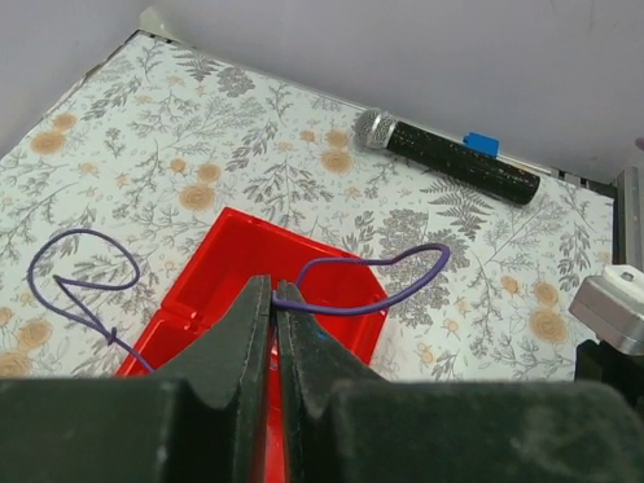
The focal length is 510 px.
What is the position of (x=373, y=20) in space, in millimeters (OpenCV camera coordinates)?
(66, -286, 654)

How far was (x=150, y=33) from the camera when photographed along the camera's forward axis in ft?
2.514

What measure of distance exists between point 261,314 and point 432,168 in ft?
1.882

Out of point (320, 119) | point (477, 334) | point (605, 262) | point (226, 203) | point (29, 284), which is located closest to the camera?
point (29, 284)

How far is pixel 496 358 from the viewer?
1.702ft

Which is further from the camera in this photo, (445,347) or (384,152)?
(384,152)

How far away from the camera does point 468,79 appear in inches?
26.63

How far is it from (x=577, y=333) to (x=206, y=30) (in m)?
0.650

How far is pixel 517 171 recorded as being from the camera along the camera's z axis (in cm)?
63.1

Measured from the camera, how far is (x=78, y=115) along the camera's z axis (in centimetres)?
62.1

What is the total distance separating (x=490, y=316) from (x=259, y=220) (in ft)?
0.862

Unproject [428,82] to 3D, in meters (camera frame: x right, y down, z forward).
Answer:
(0.143, -0.216, 0.698)

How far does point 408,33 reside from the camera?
0.654 meters

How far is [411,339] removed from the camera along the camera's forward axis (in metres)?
0.515

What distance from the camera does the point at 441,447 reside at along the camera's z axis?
0.033 m

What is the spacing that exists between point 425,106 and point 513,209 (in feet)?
0.639

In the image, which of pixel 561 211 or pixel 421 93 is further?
pixel 421 93

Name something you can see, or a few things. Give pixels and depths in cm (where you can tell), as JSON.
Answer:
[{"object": "purple cable", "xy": [445, 253]}, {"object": "red bin", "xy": [215, 253], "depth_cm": 46.9}]
